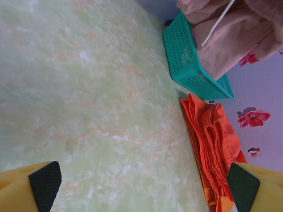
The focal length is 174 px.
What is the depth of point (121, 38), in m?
0.402
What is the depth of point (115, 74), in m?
0.342
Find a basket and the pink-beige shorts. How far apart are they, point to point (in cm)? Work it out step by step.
Basket: pixel (185, 66), depth ≈ 49.2 cm
Pink-beige shorts: pixel (230, 39), depth ≈ 50.7 cm
Difference in the image plane ≈ 15.9 cm
Depth difference = 50.7 - 49.2 = 1.5 cm
Total distance = √(difference in the image plane² + depth difference²) = √(15.9² + 1.5²) = 16.0 cm
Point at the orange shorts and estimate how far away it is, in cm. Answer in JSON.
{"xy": [216, 141], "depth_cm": 46.3}
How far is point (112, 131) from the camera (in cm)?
28.8
